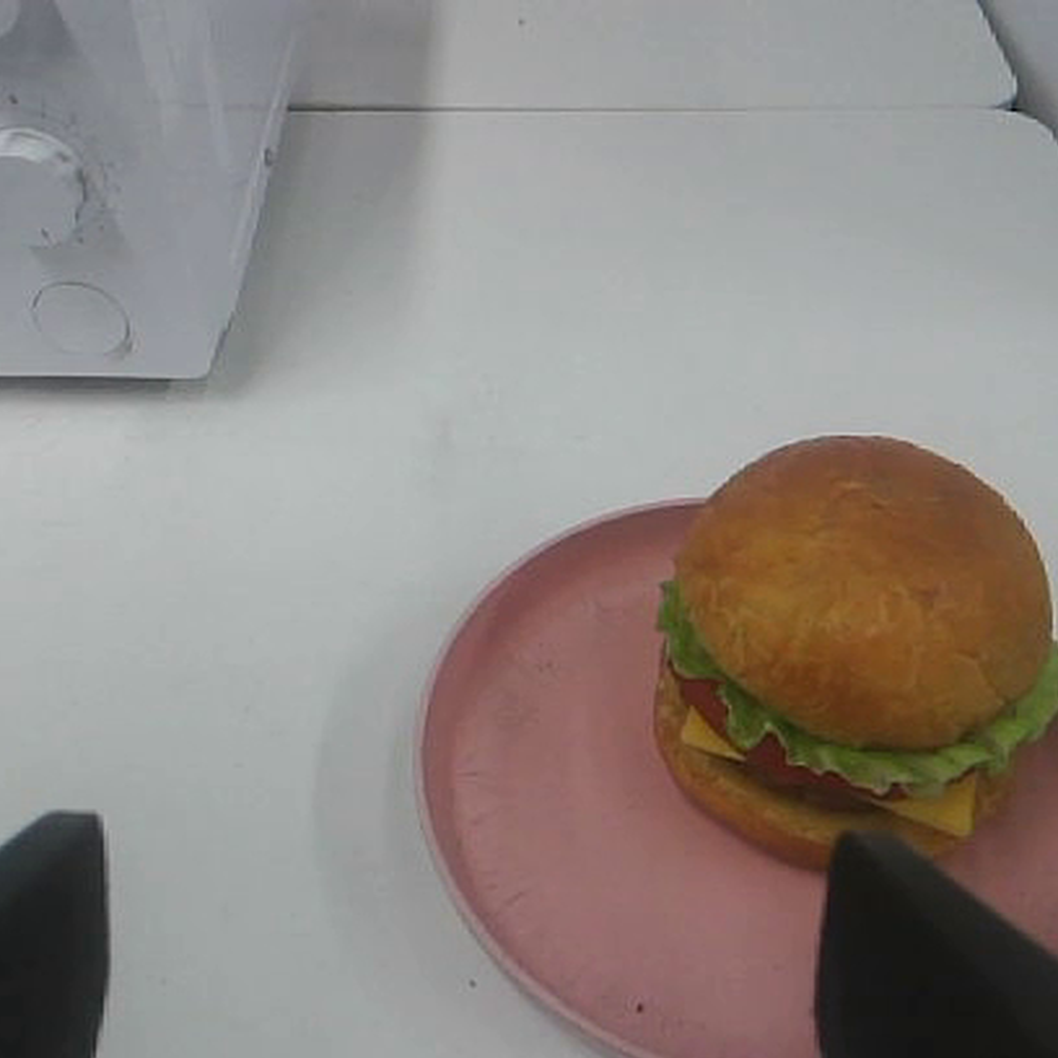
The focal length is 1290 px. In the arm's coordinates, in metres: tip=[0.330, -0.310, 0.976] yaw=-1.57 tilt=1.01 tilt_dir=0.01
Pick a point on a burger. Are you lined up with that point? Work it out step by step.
Burger: pixel (857, 649)
Going straight down, the gripper lands: below the picture
Error right in the picture ~ 0.097 m
Error up in the picture ~ 0.133 m
Picture right, in the arm's axes = (cos(yaw), sin(yaw)) = (cos(-1.57), sin(-1.57)) = (0.001, -1.000)
Picture up, in the arm's axes = (-sin(yaw), cos(yaw)) = (1.000, 0.001)
Move = error right * picture right + error up * picture up = 0.097 * (0.001, -1.000) + 0.133 * (1.000, 0.001) = (0.133, -0.097) m
New position = tip + move = (0.330, -0.310) + (0.133, -0.097) = (0.463, -0.407) m
Length of the move = sqrt(0.133**2 + (-0.097)**2) = 0.165 m
Lined up (within 0.02 m)? 0.165 >= 0.02, so no
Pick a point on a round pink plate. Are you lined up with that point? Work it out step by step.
Round pink plate: pixel (558, 805)
Going straight down, the gripper lands: below the picture
Error right in the picture ~ 0.027 m
Error up in the picture ~ 0.132 m
Picture right, in the arm's axes = (cos(yaw), sin(yaw)) = (cos(-1.57), sin(-1.57)) = (0.001, -1.000)
Picture up, in the arm's axes = (-sin(yaw), cos(yaw)) = (1.000, 0.001)
Move = error right * picture right + error up * picture up = 0.027 * (0.001, -1.000) + 0.132 * (1.000, 0.001) = (0.132, -0.027) m
New position = tip + move = (0.330, -0.310) + (0.132, -0.027) = (0.462, -0.337) m
Length of the move = sqrt(0.132**2 + (-0.027)**2) = 0.135 m
Lined up (within 0.02 m)? 0.135 >= 0.02, so no
